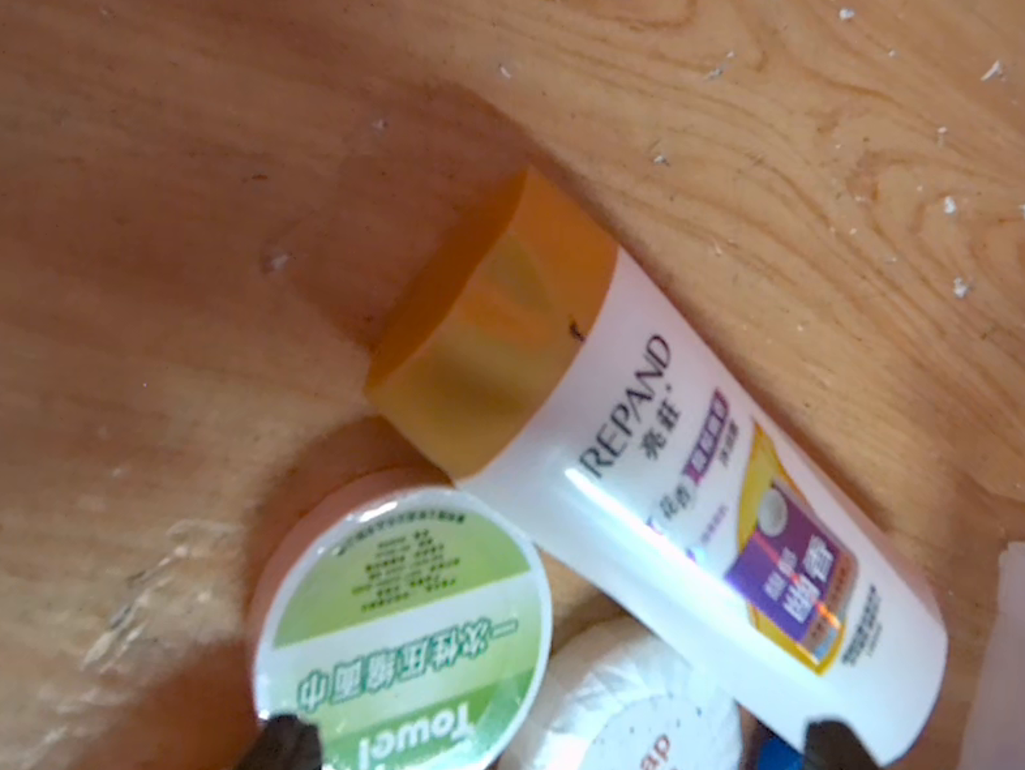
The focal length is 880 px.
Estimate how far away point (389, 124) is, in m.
0.134
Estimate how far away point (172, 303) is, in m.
0.121
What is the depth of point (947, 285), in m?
0.194
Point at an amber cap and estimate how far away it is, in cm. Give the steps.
Location: (502, 302)
Endpoints: (404, 434), (584, 210)
Apparent size = sqrt((584 - 404)^2 + (434 - 210)^2) = 287 px
True size ≈ 3.9 cm
Distance from the camera = focal length * true size / apparent size = 880 * 3.9 / 287 = 12.0 cm
